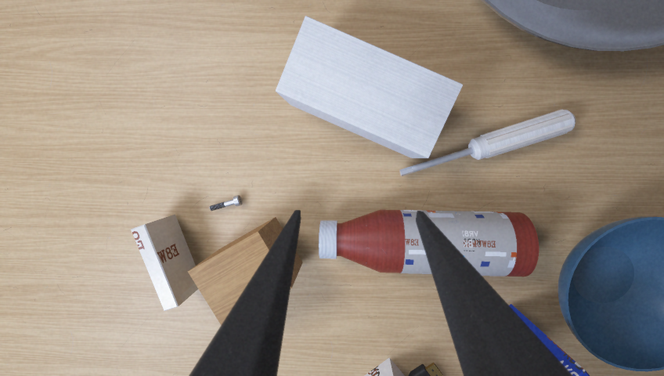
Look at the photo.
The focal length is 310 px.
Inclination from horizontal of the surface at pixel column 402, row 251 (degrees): 3
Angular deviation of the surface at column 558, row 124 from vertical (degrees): 83
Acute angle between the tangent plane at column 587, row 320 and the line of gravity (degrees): 49
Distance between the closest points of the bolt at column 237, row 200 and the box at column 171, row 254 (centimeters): 3.5
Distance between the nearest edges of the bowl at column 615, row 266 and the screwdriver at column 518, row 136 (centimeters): 7.3
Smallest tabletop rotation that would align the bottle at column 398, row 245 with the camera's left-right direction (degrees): 1
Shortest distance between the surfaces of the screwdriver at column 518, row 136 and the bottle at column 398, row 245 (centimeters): 2.8
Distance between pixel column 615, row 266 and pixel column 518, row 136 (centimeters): 14.3
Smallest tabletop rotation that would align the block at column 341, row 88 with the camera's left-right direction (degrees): 24
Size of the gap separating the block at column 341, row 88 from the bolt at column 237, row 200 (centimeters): 8.9
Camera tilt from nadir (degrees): 6
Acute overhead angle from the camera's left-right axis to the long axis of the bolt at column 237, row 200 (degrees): 16
